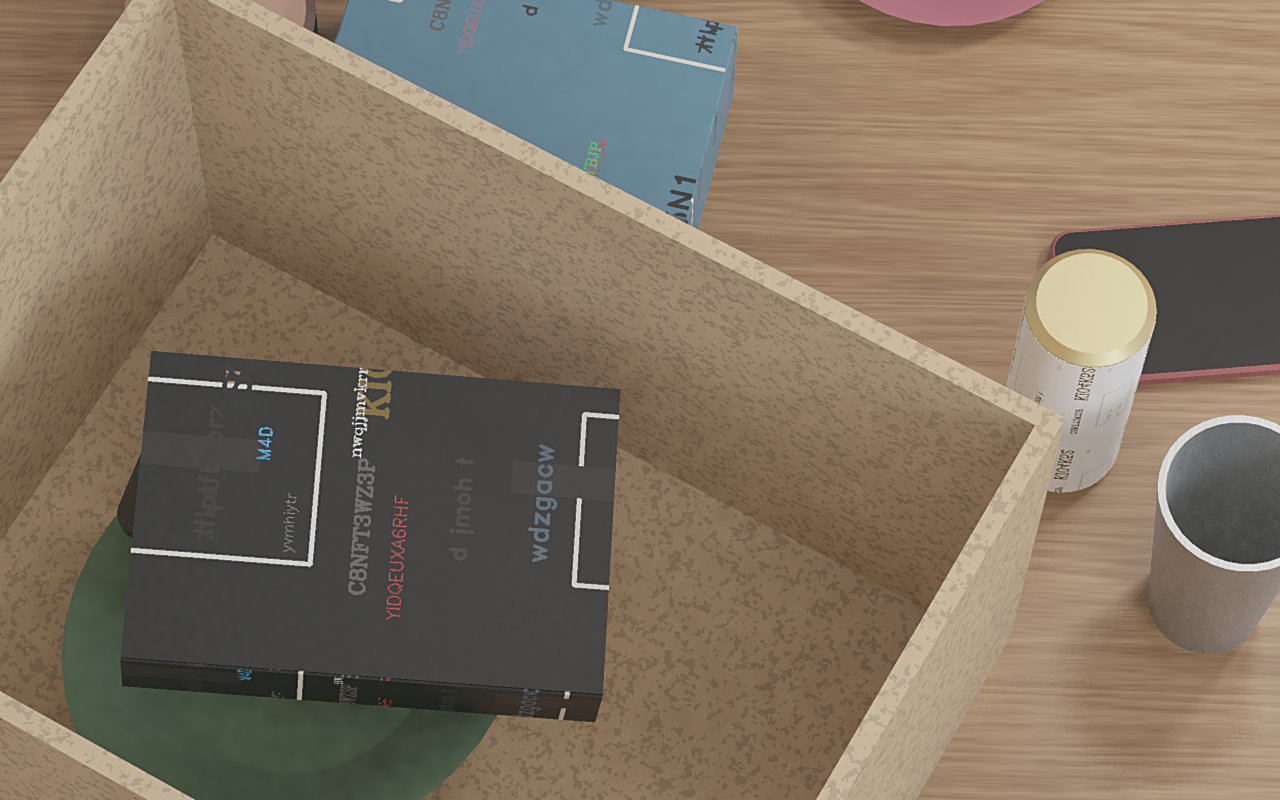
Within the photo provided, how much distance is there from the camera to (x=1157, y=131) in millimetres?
1894

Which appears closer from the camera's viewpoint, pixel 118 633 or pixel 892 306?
pixel 118 633

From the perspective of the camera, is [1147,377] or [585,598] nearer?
[585,598]

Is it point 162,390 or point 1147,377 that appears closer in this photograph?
point 162,390

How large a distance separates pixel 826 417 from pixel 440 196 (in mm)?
179

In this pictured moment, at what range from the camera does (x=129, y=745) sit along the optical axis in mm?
1693

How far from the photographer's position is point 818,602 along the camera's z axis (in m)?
1.792

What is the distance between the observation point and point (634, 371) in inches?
68.69

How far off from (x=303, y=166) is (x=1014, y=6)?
352mm

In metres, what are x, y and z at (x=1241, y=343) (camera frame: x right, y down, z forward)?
(0.261, -0.025, 1.841)

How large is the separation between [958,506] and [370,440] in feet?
0.775

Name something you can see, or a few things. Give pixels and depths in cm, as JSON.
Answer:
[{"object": "book", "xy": [372, 537], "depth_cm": 163.6}, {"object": "cup", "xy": [1224, 522], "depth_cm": 177.9}]

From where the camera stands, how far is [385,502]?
64.64 inches

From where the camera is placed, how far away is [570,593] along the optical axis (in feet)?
5.367

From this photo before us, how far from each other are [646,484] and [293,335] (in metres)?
0.169

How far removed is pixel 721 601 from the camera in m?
1.792

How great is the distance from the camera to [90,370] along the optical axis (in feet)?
5.904

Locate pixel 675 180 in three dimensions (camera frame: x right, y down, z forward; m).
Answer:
(0.015, -0.094, 1.811)
